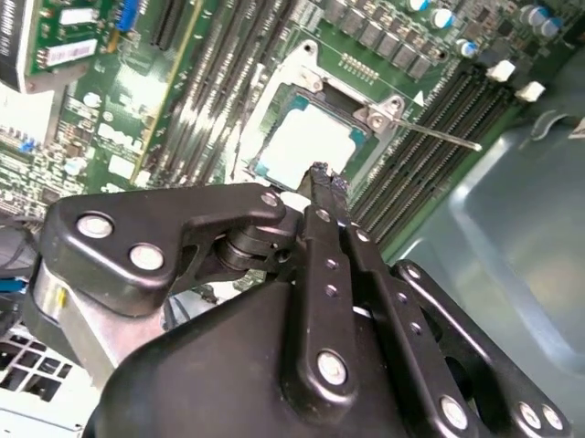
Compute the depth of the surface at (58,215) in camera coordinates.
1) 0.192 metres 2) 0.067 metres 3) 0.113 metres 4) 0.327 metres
2) 0.067 metres
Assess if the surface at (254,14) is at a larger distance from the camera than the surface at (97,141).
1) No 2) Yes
1) No
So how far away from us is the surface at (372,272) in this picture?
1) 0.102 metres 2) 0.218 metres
1) 0.102 metres
